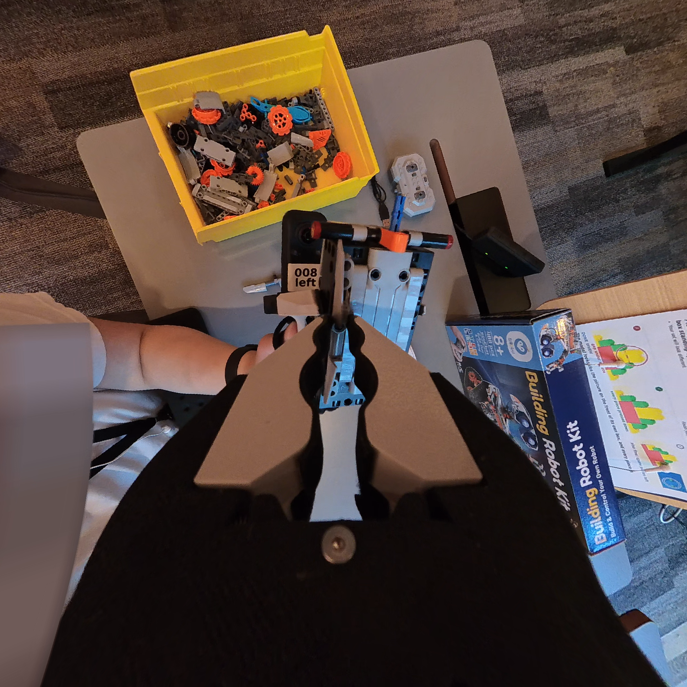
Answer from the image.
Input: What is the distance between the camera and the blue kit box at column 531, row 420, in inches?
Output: 16in
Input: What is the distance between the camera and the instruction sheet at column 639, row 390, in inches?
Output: 15in
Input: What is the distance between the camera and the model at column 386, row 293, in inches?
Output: 6in
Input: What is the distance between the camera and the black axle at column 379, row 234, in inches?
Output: 6in
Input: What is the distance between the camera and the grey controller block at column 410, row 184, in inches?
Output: 20in
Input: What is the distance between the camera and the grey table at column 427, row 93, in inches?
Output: 21in
